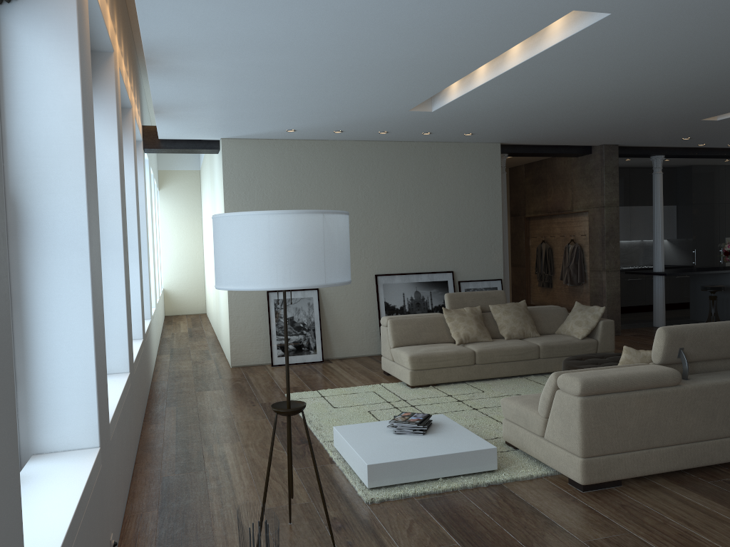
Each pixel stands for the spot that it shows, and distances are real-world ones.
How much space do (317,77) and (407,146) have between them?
3.66 meters

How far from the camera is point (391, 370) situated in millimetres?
7234

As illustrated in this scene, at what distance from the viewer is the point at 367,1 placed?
3.74 metres

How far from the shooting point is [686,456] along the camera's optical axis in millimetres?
4047

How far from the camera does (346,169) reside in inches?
341

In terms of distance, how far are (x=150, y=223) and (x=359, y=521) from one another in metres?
7.51

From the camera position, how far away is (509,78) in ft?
18.5

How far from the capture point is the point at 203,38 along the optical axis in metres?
4.32

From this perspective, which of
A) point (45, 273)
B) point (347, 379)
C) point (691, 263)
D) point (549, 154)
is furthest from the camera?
point (691, 263)

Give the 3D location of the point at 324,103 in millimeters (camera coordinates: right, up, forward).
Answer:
(-407, 1719, 6393)

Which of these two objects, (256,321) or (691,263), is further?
(691,263)

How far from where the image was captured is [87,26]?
3.07 metres

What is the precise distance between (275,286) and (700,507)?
107 inches

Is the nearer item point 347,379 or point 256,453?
point 256,453

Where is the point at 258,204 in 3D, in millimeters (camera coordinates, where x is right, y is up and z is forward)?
(-1406, 908, 8342)

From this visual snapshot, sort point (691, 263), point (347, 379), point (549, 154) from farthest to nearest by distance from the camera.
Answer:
point (691, 263) > point (549, 154) > point (347, 379)

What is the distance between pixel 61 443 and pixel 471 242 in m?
7.15

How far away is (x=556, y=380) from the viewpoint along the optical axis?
407 cm

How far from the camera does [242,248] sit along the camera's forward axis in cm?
295

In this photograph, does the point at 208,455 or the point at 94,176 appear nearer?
the point at 94,176

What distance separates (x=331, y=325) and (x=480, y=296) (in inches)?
85.4

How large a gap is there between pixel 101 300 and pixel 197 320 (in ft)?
36.6

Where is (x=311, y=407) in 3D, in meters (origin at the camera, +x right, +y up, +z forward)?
(-0.51, -1.28, 6.05)
